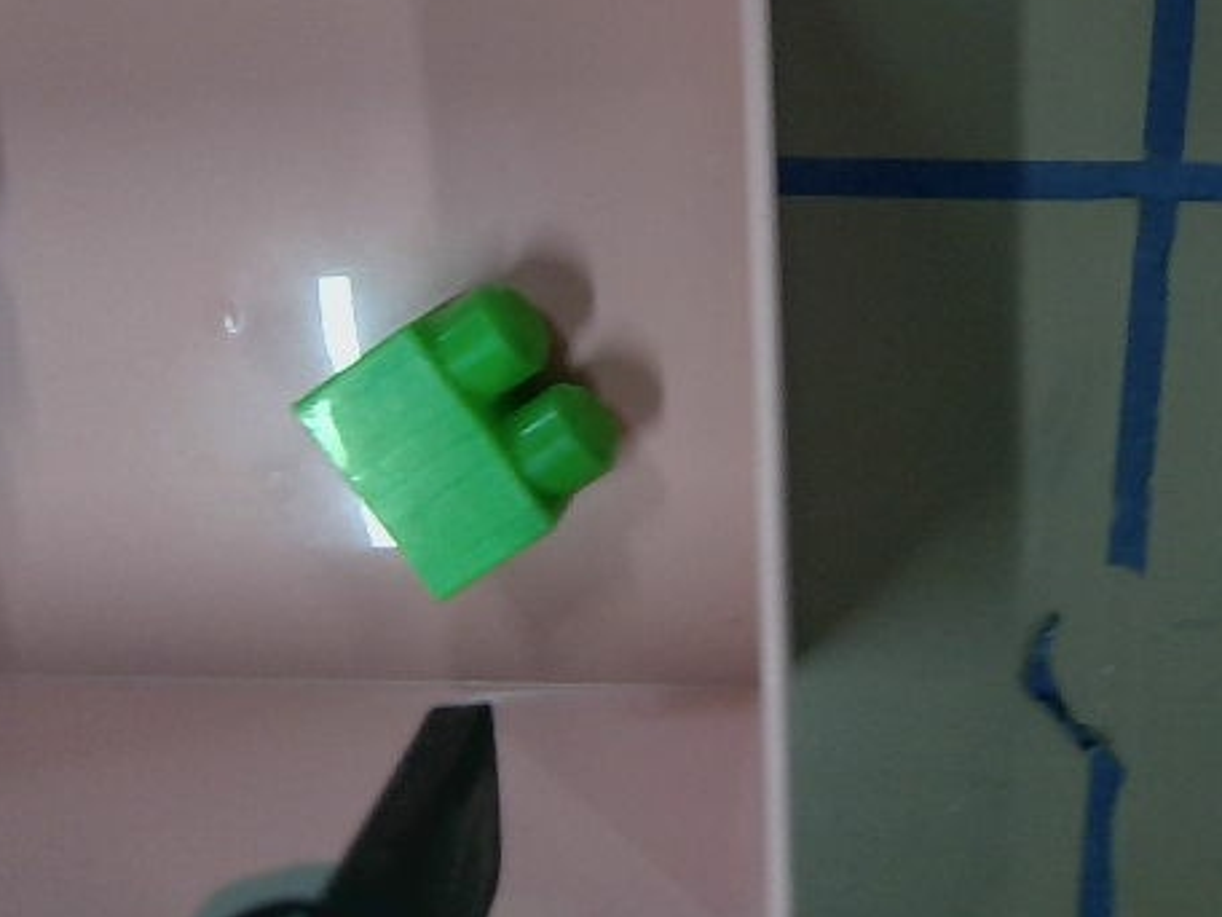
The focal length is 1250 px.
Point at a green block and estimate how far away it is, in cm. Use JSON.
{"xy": [464, 459], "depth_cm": 30.9}
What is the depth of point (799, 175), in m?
0.323
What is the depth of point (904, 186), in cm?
32.1
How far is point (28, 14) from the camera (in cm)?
33.2
